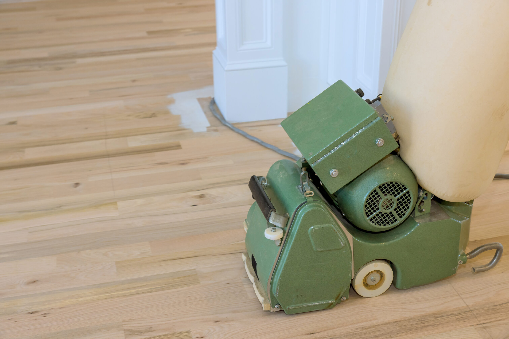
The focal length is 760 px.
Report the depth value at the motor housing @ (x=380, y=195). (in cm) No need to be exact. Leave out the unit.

220

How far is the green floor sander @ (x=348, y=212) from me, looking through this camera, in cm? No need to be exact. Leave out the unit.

225

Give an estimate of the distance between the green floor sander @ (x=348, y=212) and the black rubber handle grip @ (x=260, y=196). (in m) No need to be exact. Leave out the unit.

0.26

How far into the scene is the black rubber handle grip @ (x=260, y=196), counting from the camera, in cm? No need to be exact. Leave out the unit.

224

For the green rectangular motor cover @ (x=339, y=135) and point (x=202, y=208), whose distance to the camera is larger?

point (x=202, y=208)

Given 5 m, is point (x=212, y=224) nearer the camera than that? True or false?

True.

